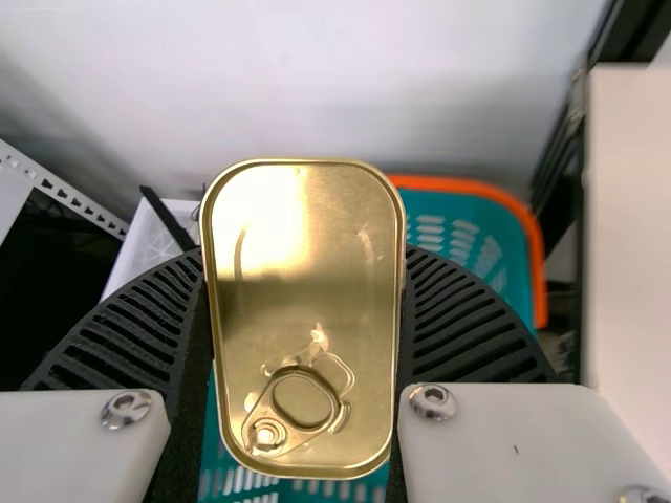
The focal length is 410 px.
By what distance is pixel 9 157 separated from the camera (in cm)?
62.6

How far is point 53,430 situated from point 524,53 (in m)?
0.449

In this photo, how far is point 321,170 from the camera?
10.3 centimetres

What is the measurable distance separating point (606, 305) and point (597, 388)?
0.053 meters

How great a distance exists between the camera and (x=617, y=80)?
32.0cm

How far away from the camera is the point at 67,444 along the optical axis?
61 mm

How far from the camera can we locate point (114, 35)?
48.0 centimetres

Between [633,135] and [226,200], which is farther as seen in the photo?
[633,135]

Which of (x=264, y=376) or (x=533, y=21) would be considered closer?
(x=264, y=376)

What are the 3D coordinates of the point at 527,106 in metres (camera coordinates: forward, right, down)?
(0.448, 0.212, -0.153)

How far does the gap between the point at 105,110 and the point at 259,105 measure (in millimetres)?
272

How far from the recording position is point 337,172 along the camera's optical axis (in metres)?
0.103

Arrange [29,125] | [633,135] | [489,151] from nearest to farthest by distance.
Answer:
[633,135]
[489,151]
[29,125]

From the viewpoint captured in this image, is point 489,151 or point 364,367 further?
point 489,151

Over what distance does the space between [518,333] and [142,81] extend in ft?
1.965

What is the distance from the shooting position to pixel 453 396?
0.068 m

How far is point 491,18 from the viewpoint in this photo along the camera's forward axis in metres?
0.362

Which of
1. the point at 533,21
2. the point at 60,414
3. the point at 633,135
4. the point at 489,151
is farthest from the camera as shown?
the point at 489,151

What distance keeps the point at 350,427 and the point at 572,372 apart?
8.43 inches

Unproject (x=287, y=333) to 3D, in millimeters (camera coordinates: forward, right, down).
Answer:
(112, -13, 24)

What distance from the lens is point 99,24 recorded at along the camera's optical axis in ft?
1.541

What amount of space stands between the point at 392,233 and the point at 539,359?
0.044 metres

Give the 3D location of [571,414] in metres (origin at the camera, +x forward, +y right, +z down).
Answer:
(0.064, 0.037, 0.027)
